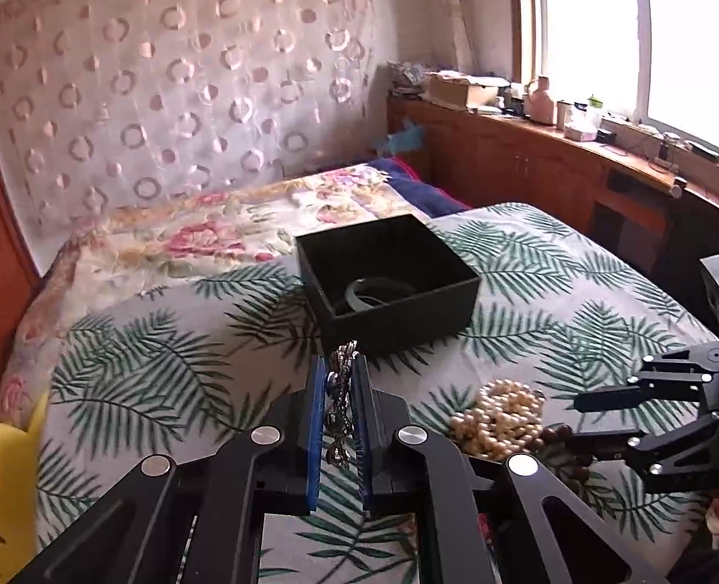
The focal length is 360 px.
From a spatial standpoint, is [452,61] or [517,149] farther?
[452,61]

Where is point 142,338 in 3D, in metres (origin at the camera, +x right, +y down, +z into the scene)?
(-0.215, 0.049, 0.307)

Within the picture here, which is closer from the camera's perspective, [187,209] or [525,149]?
[187,209]

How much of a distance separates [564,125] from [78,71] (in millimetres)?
2422

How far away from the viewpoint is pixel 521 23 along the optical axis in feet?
4.655

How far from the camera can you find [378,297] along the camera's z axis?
34.9cm

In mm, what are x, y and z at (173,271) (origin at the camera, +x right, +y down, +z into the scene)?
(-521, -55, 903)

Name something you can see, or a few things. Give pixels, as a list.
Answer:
- dark ring-shaped bangle (373,291)

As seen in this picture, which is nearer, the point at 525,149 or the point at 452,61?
the point at 525,149

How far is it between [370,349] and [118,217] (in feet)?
4.395

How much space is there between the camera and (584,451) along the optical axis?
0.602 ft

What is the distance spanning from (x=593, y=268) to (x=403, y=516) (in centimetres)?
37.5

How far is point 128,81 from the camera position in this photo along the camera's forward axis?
135.9cm

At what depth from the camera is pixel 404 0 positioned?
1763 mm

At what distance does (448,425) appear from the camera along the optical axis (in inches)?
9.36

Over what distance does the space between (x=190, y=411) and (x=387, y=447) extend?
8.75 inches

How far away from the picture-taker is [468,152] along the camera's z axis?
1.701 meters

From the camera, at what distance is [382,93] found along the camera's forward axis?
6.881ft
